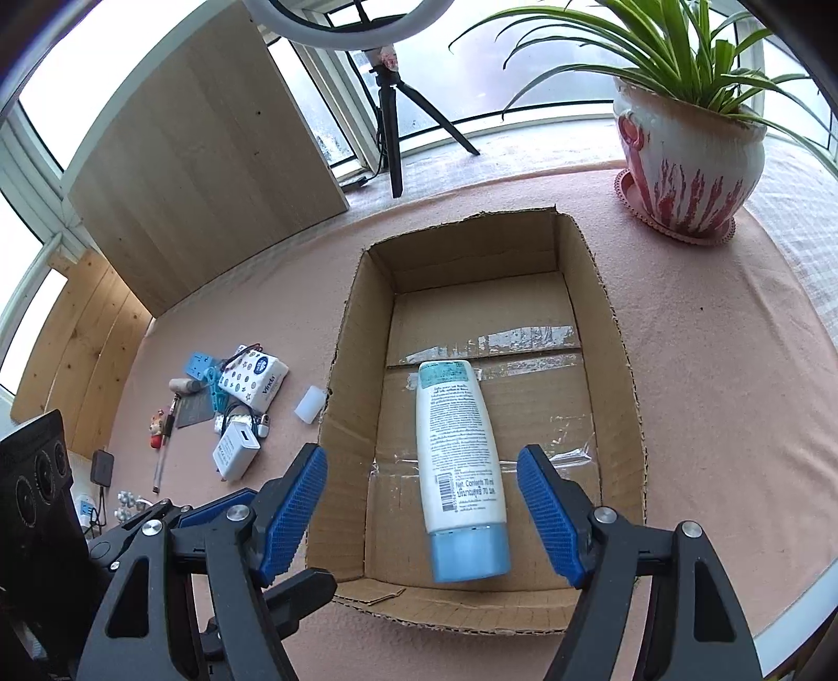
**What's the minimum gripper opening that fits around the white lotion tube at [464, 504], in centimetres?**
About 4.6 cm.

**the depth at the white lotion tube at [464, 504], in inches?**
It's 6.4 in away.

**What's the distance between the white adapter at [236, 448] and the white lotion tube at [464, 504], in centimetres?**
That's roughly 20.7 cm.

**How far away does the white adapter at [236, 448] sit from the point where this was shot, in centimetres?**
About 24.9 cm.

